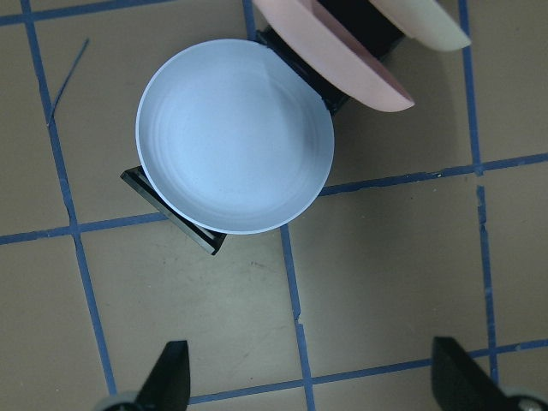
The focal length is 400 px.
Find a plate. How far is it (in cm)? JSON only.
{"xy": [235, 135], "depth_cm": 44.4}
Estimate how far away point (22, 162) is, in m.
0.46
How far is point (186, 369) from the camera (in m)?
0.14
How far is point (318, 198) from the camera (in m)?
0.48
